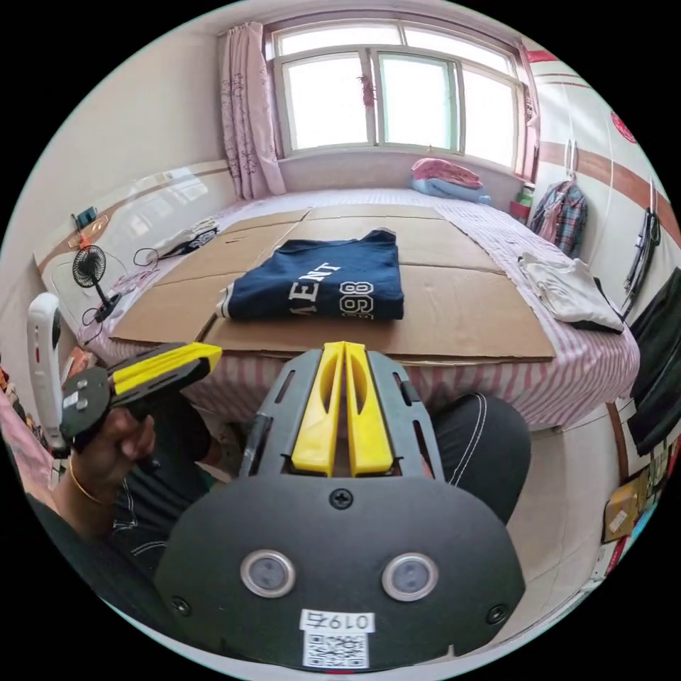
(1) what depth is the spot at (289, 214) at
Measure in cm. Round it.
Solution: 116 centimetres
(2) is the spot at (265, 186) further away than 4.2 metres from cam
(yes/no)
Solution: No
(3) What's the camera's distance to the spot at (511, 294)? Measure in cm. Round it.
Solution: 44 centimetres
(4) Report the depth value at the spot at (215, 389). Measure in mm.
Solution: 480 millimetres
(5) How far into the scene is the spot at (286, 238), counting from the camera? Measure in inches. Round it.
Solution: 31 inches
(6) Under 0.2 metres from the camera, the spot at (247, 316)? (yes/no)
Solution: No
